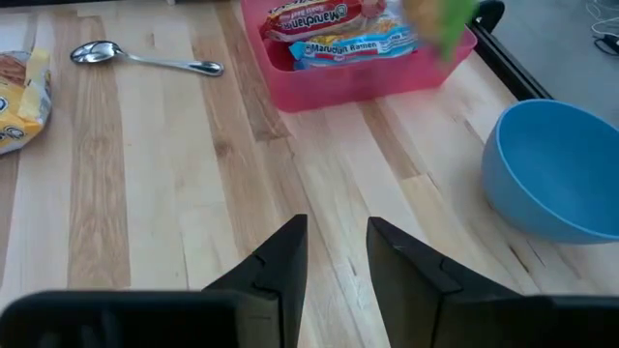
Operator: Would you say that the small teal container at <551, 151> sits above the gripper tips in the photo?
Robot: Yes.
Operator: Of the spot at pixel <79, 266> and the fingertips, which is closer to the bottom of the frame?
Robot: The spot at pixel <79, 266> is closer to the bottom edge than the fingertips.
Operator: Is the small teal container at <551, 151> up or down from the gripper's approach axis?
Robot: Shift down.
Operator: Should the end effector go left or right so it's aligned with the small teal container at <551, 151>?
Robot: It's right for the small teal container at <551, 151>.
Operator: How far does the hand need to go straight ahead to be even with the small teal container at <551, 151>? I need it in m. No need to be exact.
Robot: Something like 0.23 metres.
